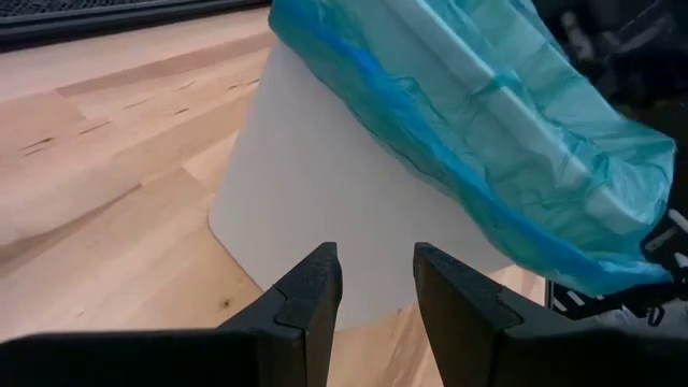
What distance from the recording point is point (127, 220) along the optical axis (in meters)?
0.312

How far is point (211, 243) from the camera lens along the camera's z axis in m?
0.342

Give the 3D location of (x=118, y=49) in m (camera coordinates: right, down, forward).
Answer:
(-0.267, -0.173, 0.405)

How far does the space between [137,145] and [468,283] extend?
376 mm

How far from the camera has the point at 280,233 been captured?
10.84 inches

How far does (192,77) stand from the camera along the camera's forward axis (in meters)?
0.442

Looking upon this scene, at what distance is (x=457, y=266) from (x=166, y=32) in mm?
518

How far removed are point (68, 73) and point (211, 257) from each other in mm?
244

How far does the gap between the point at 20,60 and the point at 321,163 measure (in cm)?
34.6

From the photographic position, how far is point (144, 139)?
363 millimetres

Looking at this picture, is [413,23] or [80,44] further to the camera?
[80,44]

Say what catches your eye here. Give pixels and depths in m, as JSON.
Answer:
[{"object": "white wall", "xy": [324, 194], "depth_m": 0.225}]

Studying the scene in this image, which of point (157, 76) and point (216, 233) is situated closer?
point (216, 233)

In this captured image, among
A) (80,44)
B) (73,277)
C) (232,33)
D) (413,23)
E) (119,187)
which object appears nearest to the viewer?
(413,23)

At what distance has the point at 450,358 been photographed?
0.078 m

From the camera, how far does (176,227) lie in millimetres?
332

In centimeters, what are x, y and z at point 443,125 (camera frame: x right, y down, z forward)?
(4.2, -3.1, 15.0)

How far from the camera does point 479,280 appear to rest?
0.252 ft
